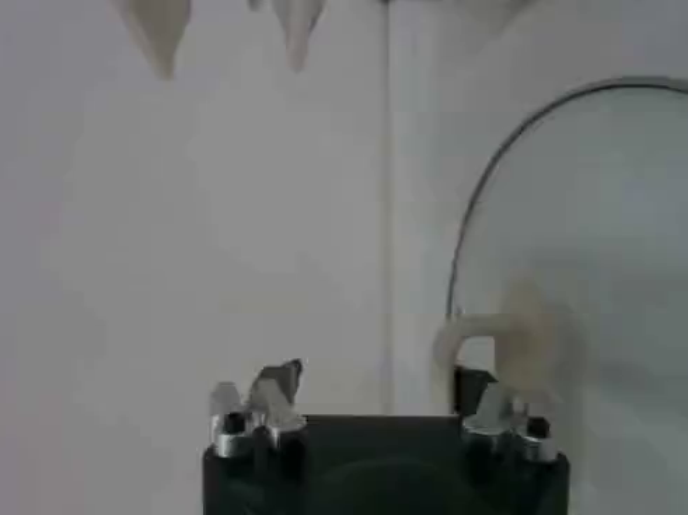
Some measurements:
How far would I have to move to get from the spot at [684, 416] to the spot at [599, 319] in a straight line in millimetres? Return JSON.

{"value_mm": 51}

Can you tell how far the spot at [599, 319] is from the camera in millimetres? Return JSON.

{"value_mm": 209}

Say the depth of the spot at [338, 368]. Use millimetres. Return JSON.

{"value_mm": 561}

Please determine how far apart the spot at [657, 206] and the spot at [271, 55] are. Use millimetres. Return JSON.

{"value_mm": 443}

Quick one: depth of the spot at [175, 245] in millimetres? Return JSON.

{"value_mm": 518}

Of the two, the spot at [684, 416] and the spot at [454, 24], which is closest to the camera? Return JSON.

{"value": "spot at [684, 416]"}

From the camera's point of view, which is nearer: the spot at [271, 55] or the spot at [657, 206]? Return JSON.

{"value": "spot at [657, 206]"}

